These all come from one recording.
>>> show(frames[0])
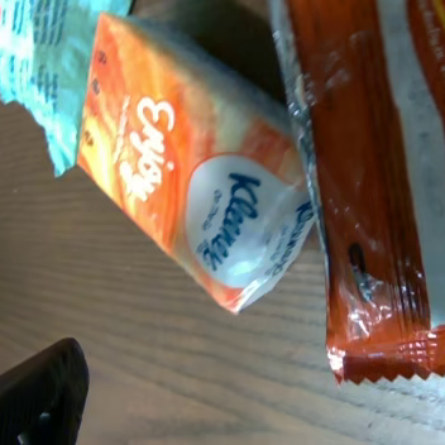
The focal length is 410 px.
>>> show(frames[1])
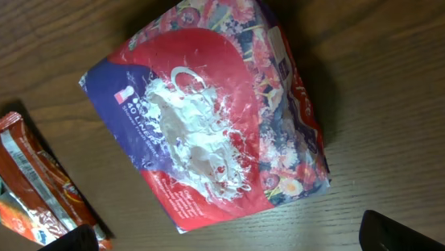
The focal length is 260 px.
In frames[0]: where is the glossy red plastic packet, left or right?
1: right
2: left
1
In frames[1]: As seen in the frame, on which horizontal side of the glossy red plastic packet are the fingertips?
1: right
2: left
1
